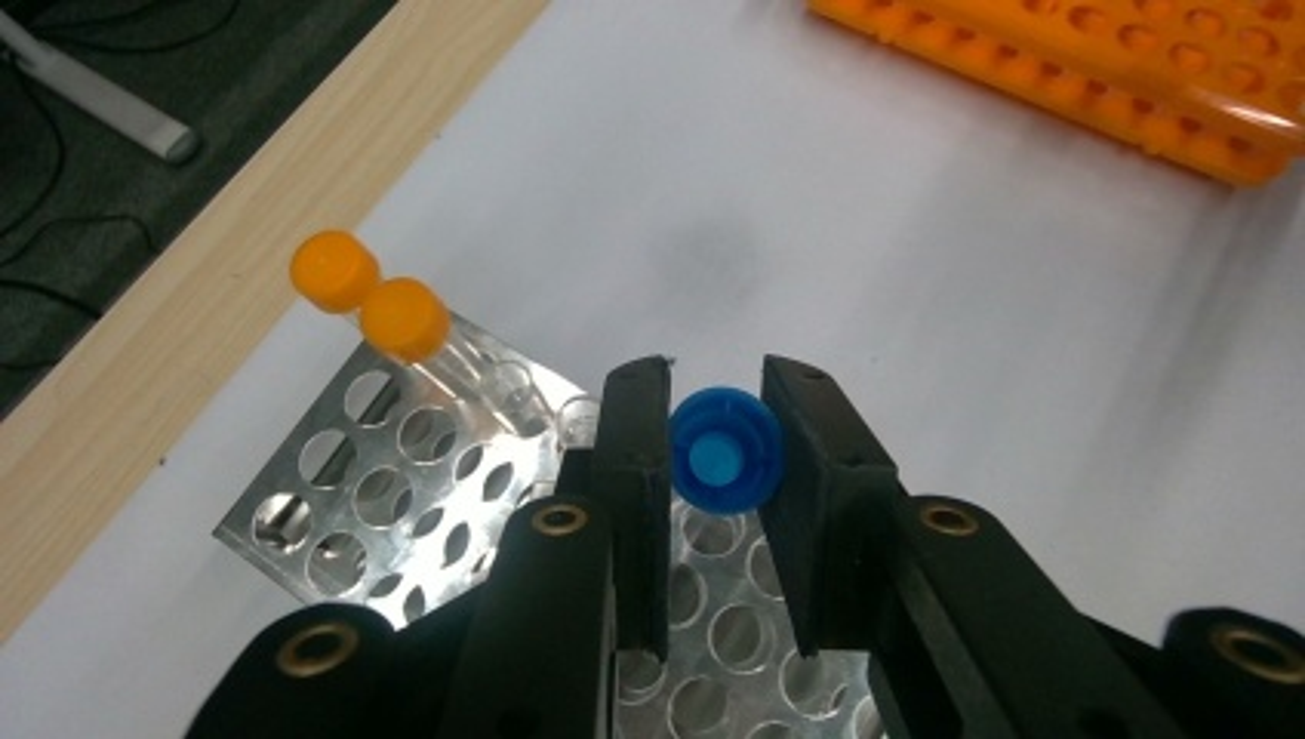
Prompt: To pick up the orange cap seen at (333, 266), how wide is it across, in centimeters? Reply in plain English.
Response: The width across the orange cap seen at (333, 266) works out to 2.2 cm.

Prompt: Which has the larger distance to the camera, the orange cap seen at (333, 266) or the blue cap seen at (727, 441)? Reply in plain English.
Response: When the orange cap seen at (333, 266) and the blue cap seen at (727, 441) are compared by camera distance, the farther is the orange cap.

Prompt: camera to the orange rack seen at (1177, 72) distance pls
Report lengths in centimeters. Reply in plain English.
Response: The estimated depth of the orange rack seen at (1177, 72) from the camera is 28.2 cm.

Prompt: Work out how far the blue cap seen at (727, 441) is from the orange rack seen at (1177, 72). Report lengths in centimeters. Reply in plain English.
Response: Straight-line distance, the blue cap seen at (727, 441) to the orange rack seen at (1177, 72): 31.6 cm.

